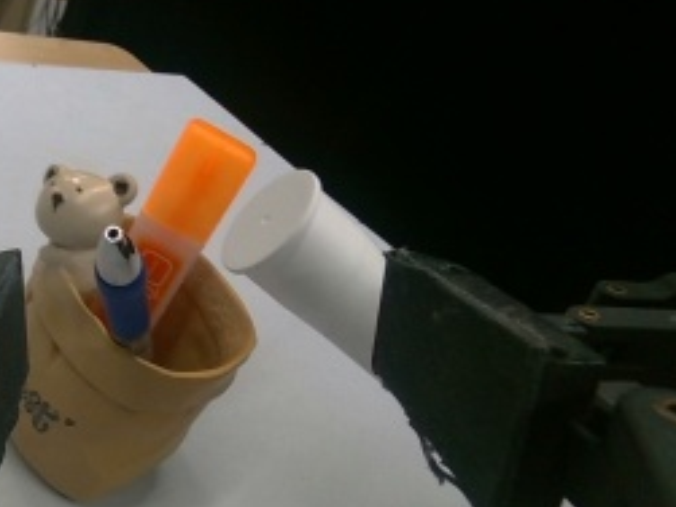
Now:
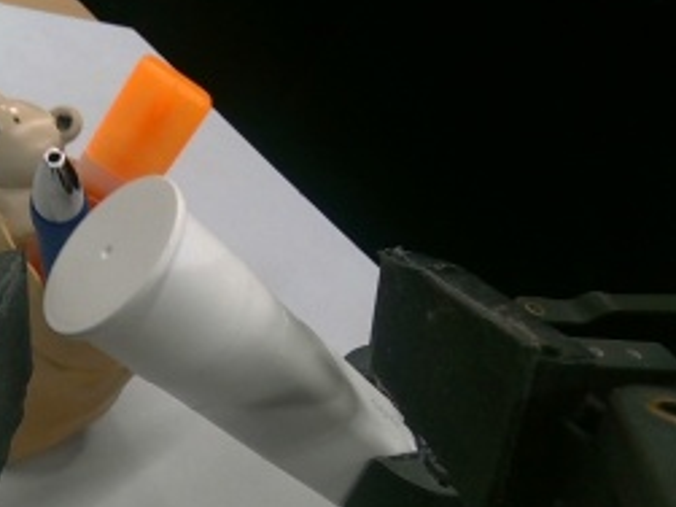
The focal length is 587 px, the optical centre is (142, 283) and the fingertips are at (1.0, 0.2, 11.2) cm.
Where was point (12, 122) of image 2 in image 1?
[75, 192]
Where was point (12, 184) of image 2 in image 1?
[78, 246]
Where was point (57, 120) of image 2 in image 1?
[115, 186]
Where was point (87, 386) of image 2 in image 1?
[155, 427]
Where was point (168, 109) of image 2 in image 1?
[216, 167]
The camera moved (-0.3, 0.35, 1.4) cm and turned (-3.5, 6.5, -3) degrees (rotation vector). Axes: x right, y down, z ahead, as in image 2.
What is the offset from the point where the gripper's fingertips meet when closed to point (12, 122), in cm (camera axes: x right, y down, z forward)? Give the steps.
Match in image 1: (75, 192)
Lens distortion: small
With the camera's turn undone = (75, 192) rotated by (3.5, -6.5, 3) degrees = (11, 147)
Disparity in y = 147 - 122 = 25 px
Pixels from centre = 147 - 283 = -136 px
Depth = (focal length * move down - pixels from centre * move ahead) / disparity = (587 * 0.35 - (-136) * 1.4) / 25 = (205.45 - (-190.4)) / 25 = 395.85 / 25 = 15.8 cm
Right of the camera = (x - centre x) * depth / focal length = (12 - 142) * 15.8 / 587 = -3.5 cm
Down from the camera = (y - centre y) * depth / focal length = (122 - 283) * 15.8 / 587 = -4.3 cm
Offset = (right, down, depth) - fingertips = (-3.5, -4.3, 15.8) - (1.0, 0.2, 11.2) = (-4.5, -4.5, 4.6) cm
If I closed now, would that point be between the fingertips? no
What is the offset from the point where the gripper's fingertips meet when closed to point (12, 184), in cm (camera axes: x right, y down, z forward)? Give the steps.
Match in image 1: (78, 246)
Lens distortion: small
With the camera's turn undone = (78, 246) rotated by (3.5, -6.5, 3) degrees = (12, 204)
Disparity in y = 204 - 184 = 20 px
Pixels from centre = 204 - 283 = -79 px
Depth = (focal length * move down - pixels from centre * move ahead) / disparity = (587 * 0.35 - (-79) * 1.4) / 20 = (205.45 - (-110.6)) / 20 = 316.05 / 20 = 15.8 cm
Right of the camera = (x - centre x) * depth / focal length = (12 - 142) * 15.8 / 587 = -3.5 cm
Down from the camera = (y - centre y) * depth / focal length = (184 - 283) * 15.8 / 587 = -2.7 cm
Offset = (right, down, depth) - fingertips = (-3.5, -2.7, 15.8) - (1.0, 0.2, 11.2) = (-4.5, -2.9, 4.6) cm
If I closed now, would that point be between the fingertips? no
